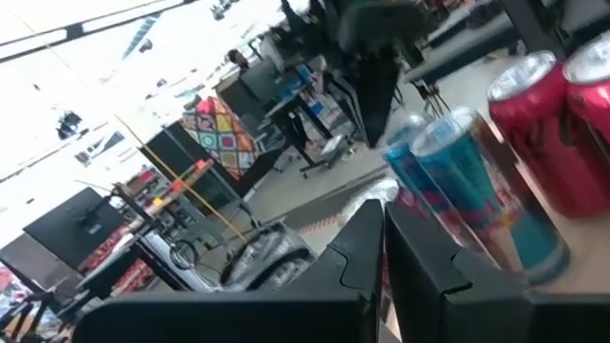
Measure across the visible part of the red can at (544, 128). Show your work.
Real size ≈ 12.7 cm
Edge pixels: (514, 65), (587, 216)
Apparent size = √((587 − 514)² + (216 − 65)²) = 168 px
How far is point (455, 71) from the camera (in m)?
1.027
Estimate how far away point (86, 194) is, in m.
2.811
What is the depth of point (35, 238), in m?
2.361
